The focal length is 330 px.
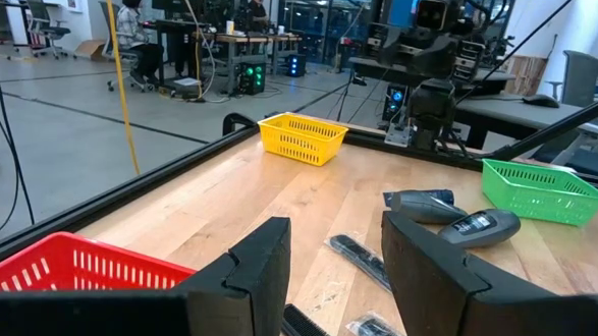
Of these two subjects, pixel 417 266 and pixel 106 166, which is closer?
pixel 417 266

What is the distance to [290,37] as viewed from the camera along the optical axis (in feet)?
13.316

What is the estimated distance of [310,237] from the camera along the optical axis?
405mm

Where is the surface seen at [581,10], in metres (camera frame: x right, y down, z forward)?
(2.968, -1.656, 3.373)

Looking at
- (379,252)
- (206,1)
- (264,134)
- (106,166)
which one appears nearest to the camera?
(379,252)

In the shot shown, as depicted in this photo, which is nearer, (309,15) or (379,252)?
(379,252)

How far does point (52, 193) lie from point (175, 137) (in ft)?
3.478

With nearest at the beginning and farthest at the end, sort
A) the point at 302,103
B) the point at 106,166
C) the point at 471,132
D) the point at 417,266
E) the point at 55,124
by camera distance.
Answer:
the point at 417,266
the point at 471,132
the point at 106,166
the point at 55,124
the point at 302,103

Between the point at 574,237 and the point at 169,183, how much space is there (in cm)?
60.1

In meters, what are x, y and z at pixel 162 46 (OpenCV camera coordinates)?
(-1.495, -1.334, 3.607)

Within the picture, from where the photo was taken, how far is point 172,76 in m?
4.087

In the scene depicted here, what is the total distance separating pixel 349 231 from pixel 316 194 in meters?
0.102

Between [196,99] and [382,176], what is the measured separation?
3517mm

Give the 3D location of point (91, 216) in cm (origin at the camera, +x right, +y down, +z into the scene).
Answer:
(-24.6, 5.7, 39.2)

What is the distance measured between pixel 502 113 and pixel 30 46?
5571 millimetres

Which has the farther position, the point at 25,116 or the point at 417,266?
the point at 25,116

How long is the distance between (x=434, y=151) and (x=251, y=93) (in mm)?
3643

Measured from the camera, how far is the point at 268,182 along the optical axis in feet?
1.751

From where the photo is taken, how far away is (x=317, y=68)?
469.4 cm

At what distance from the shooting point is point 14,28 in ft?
13.936

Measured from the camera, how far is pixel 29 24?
4.279m

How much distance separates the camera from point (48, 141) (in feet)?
7.722

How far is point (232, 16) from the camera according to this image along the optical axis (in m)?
3.589
